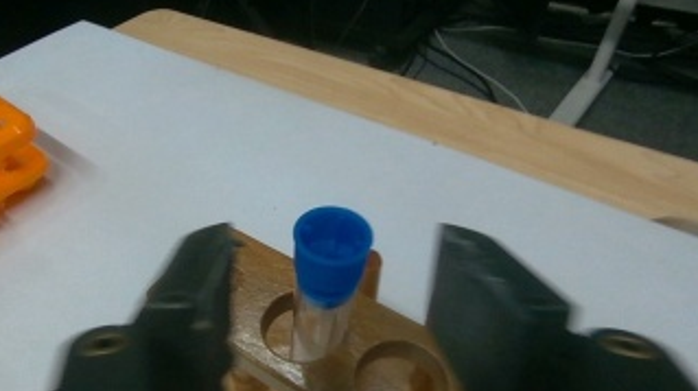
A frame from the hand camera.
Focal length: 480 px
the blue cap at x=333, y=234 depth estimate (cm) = 10
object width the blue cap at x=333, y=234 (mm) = 15
